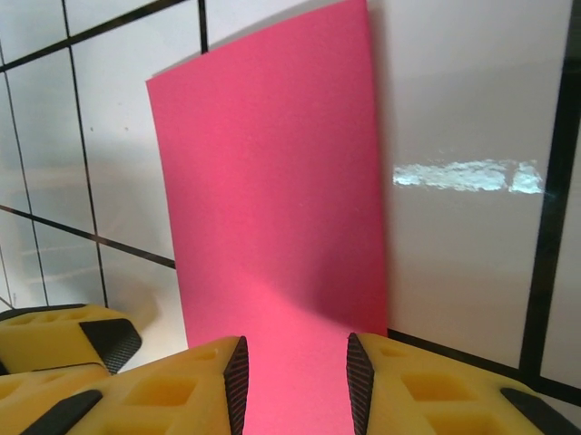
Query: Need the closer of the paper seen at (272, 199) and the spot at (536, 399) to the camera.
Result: the spot at (536, 399)
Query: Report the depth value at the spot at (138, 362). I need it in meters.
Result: 0.194 meters
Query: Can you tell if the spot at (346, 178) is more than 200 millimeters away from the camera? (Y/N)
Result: N
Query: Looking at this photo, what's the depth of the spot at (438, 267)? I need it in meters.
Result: 0.085 meters
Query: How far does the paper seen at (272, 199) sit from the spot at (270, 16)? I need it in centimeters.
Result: 5.2 centimeters
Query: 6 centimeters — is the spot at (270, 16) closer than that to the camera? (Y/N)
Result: N
